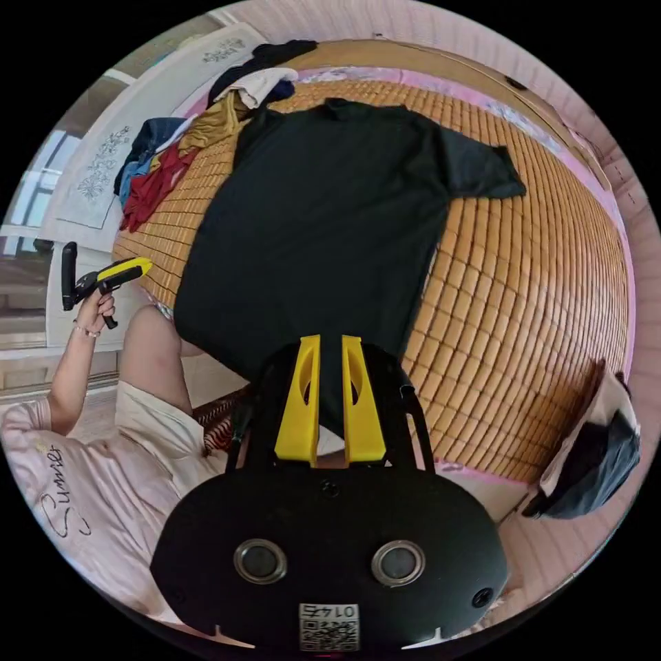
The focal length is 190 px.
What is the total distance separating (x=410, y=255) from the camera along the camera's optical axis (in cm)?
21.7

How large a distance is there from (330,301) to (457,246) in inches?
7.28

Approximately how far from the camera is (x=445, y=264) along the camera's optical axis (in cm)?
21.1

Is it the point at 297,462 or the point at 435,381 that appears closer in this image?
the point at 297,462

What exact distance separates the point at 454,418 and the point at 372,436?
228 millimetres

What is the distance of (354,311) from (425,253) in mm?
119

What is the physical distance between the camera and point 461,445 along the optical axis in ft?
0.696

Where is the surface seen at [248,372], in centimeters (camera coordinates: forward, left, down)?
(28.9, 12.8, 5.4)

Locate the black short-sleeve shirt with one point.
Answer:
(330,206)

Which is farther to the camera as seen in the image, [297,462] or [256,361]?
[256,361]

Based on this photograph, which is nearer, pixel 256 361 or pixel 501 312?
pixel 501 312

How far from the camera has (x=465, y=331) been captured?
209 mm

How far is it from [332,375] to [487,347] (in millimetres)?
210

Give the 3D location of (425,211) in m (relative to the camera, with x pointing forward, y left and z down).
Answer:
(0.209, -0.128, -0.169)

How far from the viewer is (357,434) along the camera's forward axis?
6.4cm

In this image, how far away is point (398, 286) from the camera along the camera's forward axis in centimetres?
22.4

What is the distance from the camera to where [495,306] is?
19.6cm

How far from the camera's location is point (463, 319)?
20.9 centimetres

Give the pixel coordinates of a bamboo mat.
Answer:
[523,289]
